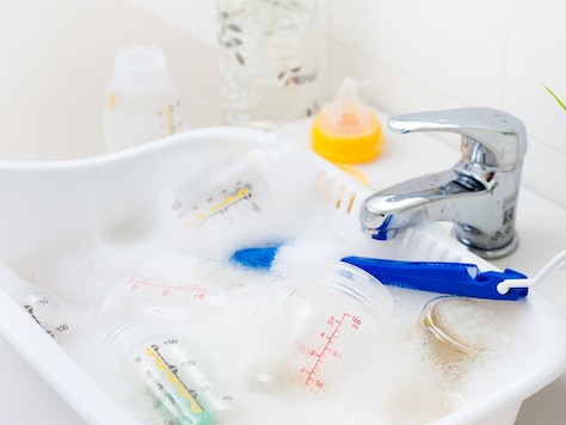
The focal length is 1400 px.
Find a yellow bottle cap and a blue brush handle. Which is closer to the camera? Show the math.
Yellow bottle cap: at (348, 129), depth ≈ 122.9 cm
Blue brush handle: at (441, 276), depth ≈ 96.2 cm
Comparison: 96.2 < 122.9
Closer: blue brush handle
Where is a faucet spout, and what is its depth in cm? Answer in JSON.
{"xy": [459, 184], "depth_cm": 105.9}
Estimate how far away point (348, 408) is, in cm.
89.5
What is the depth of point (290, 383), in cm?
90.8
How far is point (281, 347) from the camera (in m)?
0.922
